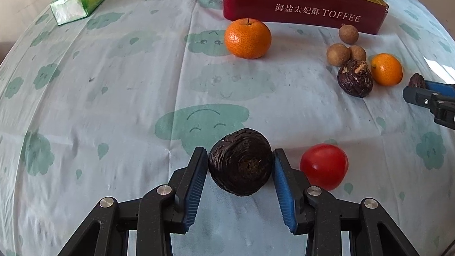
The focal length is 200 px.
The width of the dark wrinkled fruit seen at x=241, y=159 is 3.8 cm.
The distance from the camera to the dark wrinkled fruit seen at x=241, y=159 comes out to 10.1 cm.
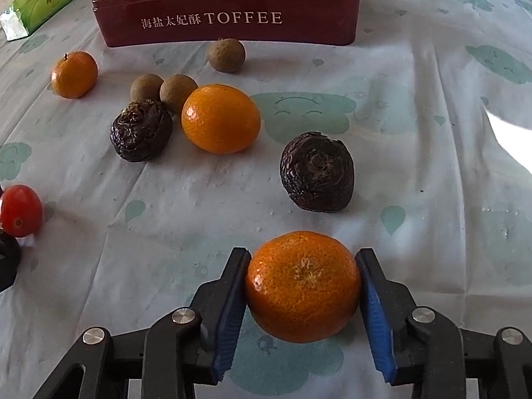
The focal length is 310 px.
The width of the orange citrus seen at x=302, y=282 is 3.8 cm.
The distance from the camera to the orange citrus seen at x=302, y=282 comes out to 9.3 cm.
